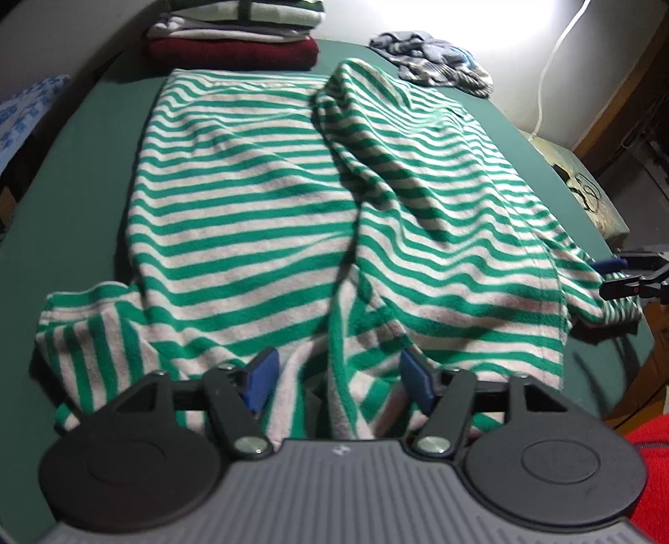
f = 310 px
<question>How far away from the viewer does the shirt @ 266,217 sit (cm)? Tell me briefly.</question>
<answer>Roughly 21.7 centimeters.</answer>
<question>Under 10 centimeters from the camera, pixel 331,207? Return a boolean.</question>
<answer>false</answer>
<question>Order pixel 445,404 and pixel 528,136 by distance to the camera: which is closest? Answer in a sentence.</question>
<answer>Pixel 445,404 is nearer.</answer>
<question>Work out how far pixel 247,171 is from the camera's viewpoint. Use cm. Answer in a sentence.</question>
<answer>Its depth is about 23.6 centimeters.</answer>
<question>From where the camera stands, is pixel 464,111 or pixel 494,70 closer? Tell me briefly.</question>
<answer>Pixel 464,111, I think.</answer>
<question>Need depth of pixel 133,342 from the camera. Use cm. Answer in a sentence.</question>
<answer>It's 12.8 centimeters away.</answer>
<question>Between pixel 494,70 and pixel 445,404, what's the distance (cm)? Tell me briefly.</question>
<answer>Around 99.2 centimeters, point to point.</answer>
<question>The shirt @ 266,217 is how far from pixel 331,207 (cm)? Answer in a sentence.</question>
<answer>That's roughly 5.1 centimeters.</answer>
